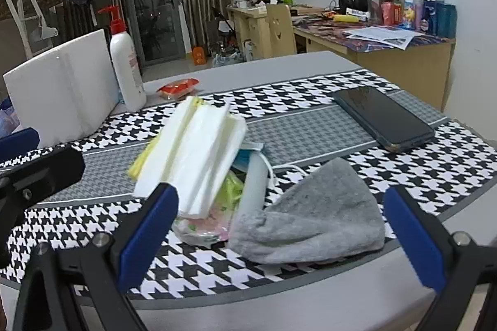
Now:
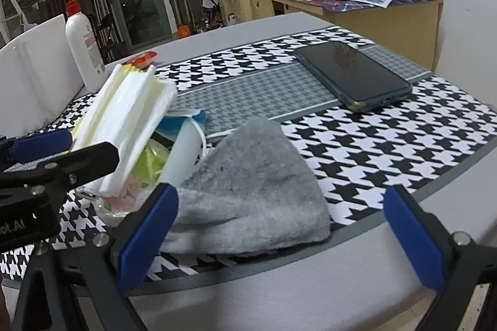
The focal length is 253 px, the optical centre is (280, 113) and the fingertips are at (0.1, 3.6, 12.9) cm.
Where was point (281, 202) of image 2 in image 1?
[352, 221]
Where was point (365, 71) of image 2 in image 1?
[396, 116]
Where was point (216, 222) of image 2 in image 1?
[304, 238]
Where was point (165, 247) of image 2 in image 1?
[262, 259]
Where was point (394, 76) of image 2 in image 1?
[420, 121]
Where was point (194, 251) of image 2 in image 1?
[288, 260]
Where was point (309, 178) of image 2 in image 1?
[373, 203]
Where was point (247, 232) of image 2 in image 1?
[331, 244]
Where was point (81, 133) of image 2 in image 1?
[162, 158]
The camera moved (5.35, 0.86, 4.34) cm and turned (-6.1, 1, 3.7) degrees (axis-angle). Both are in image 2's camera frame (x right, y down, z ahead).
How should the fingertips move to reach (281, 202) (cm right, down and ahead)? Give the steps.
Match in image 1: (352, 221)
Lens distortion: too large to triangulate
Depth ≈ 13.2 cm
Right of the camera ≈ 0.1 cm
Down from the camera ≈ 4.8 cm
Offset = (right, down, depth) - fingertips = (0.1, 4.8, 13.2) - (0.1, 3.6, 12.9) = (0.0, 1.2, 0.3) cm
Between the fingers? maybe
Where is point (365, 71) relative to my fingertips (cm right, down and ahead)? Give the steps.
Match in image 1: (396, 116)
Lens distortion: too large to triangulate
Depth ≈ 26.5 cm
Right of the camera ≈ 9.5 cm
Down from the camera ≈ -4.7 cm
Offset = (right, down, depth) - fingertips = (9.5, -4.7, 26.5) - (0.1, 3.6, 12.9) = (9.4, -8.3, 13.6) cm
Between the fingers? no
